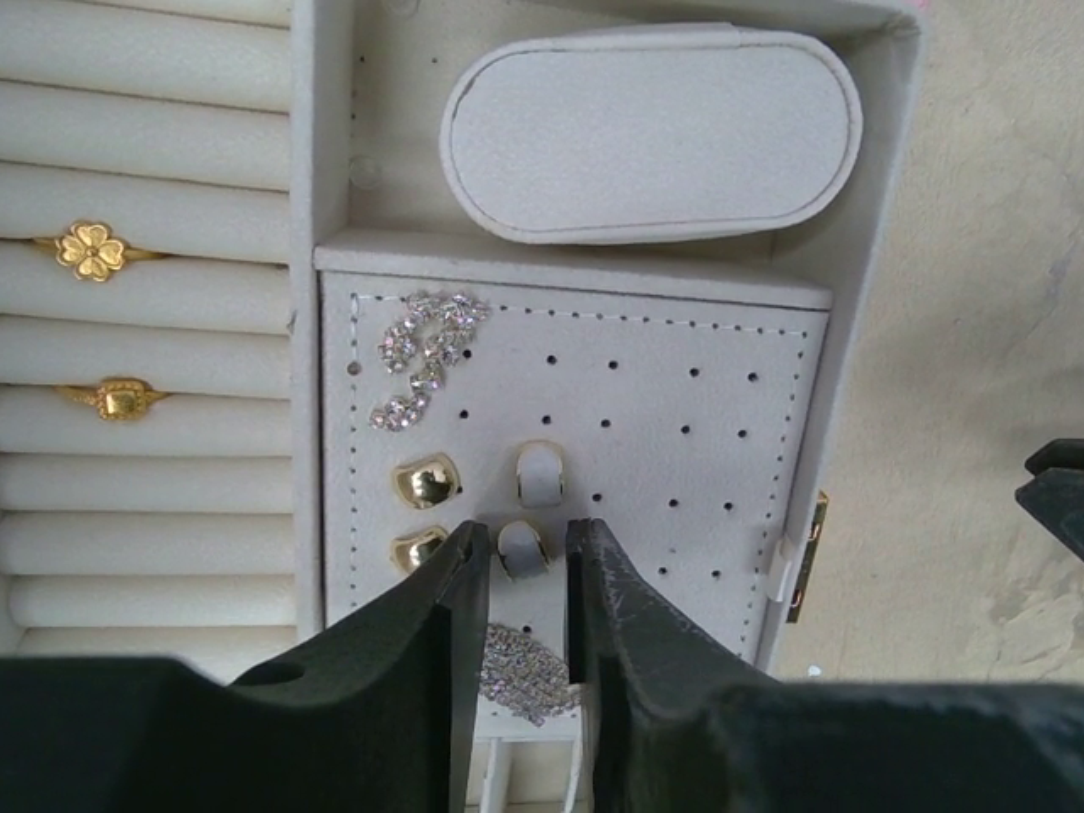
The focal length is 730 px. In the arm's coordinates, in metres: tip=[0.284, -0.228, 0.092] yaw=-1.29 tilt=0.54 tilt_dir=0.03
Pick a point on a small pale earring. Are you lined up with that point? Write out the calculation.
Small pale earring: pixel (522, 553)
Spot straight below the gripper: (537, 530)
Gap right in the image ≈ -0.003 m
Gap up in the image ≈ -0.004 m
Image right, in the arm's axes = (cos(yaw), sin(yaw)) = (cos(-1.29), sin(-1.29)) = (0.277, -0.961)
Image up, in the arm's axes = (-sin(yaw), cos(yaw)) = (0.961, 0.277)
Move = gap right * image right + gap up * image up = -0.003 * (0.277, -0.961) + (-0.004) * (0.961, 0.277) = (-0.005, 0.002) m
Goal = tip + move = (0.284, -0.228) + (-0.005, 0.002) = (0.279, -0.226) m
Length of the move = sqrt((-0.005)^2 + 0.002^2) = 0.005 m
Lined up (within 0.02 m)? 0.005 < 0.02, so yes
